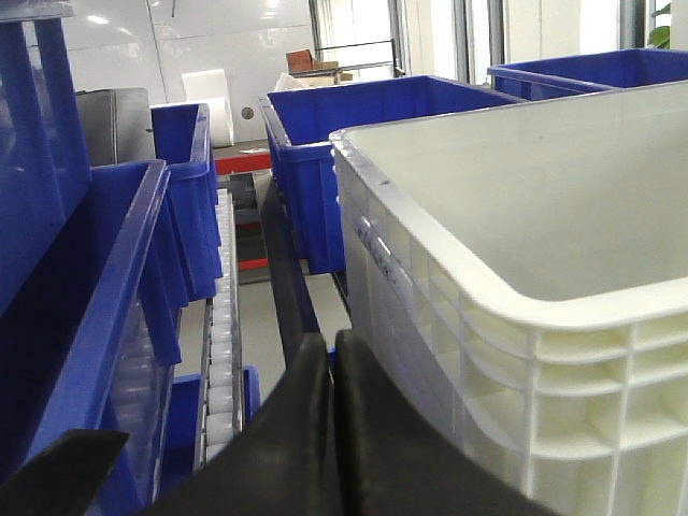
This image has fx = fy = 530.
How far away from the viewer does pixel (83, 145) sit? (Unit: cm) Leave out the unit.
48.0
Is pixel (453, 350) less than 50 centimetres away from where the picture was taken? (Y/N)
Y
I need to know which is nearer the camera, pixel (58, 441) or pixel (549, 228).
pixel (58, 441)
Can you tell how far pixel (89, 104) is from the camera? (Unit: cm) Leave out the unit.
80.2
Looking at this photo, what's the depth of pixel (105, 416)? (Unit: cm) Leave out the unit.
24.2
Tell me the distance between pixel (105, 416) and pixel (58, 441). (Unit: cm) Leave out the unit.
4.2
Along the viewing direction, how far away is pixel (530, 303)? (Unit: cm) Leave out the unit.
16.2
